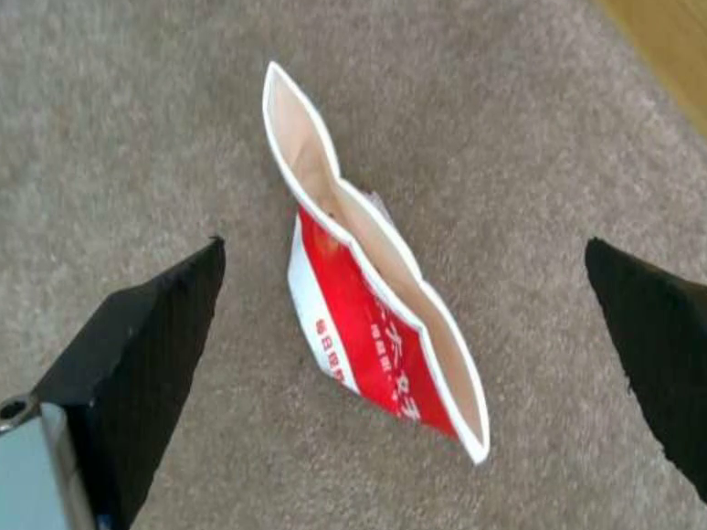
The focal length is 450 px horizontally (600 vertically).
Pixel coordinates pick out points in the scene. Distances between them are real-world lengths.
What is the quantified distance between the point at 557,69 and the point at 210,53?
0.268m

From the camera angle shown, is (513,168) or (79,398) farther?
(513,168)

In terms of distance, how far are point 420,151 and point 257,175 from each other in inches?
4.62

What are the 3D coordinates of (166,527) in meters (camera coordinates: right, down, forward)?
(-0.111, 0.117, 0.269)

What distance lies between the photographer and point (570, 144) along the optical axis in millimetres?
336

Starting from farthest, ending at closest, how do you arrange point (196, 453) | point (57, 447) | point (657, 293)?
point (196, 453)
point (657, 293)
point (57, 447)

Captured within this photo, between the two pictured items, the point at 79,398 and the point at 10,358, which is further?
the point at 10,358

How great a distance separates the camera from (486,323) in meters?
0.301

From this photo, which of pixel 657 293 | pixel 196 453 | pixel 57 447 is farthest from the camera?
pixel 196 453

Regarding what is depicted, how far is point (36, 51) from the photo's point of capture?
1.023 feet

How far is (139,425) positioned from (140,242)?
23.3 cm

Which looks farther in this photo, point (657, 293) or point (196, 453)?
point (196, 453)

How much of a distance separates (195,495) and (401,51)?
272mm

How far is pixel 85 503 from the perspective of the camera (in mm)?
74

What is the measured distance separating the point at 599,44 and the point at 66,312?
1.379ft

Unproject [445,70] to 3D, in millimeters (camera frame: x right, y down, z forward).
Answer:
(71, -113, 339)

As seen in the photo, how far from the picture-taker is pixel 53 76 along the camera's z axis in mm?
309

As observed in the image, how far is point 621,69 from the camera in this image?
35.5 centimetres

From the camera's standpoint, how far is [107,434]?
7.6cm

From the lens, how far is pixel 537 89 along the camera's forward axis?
0.342 meters

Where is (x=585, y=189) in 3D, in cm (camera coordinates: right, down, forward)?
(17.7, -4.3, 32.9)

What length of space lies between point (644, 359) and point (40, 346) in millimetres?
313

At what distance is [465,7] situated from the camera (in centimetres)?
35.1
